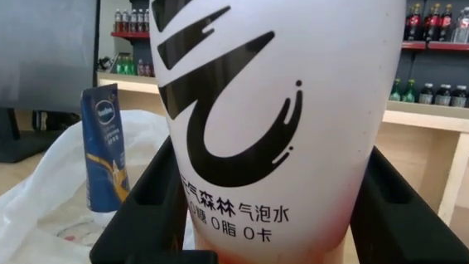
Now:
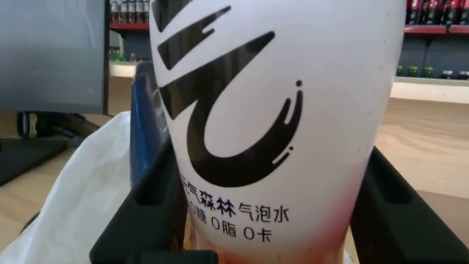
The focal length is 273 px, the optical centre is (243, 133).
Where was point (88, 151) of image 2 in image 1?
[65, 135]
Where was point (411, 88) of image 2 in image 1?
hidden
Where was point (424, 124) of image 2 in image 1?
hidden
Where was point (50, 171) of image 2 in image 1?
hidden
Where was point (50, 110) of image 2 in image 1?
[53, 110]
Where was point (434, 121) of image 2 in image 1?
hidden
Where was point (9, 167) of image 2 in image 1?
[23, 149]
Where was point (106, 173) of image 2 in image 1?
[77, 150]
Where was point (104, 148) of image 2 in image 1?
[76, 134]
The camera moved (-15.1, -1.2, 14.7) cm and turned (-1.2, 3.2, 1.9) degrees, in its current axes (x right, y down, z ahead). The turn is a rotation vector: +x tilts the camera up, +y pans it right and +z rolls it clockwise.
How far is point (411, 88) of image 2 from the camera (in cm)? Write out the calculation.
In image 1: hidden, so can't triangulate
Depth ≈ 29.9 cm
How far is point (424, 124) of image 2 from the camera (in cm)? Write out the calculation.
In image 1: hidden, so can't triangulate
Depth ≈ 40.3 cm
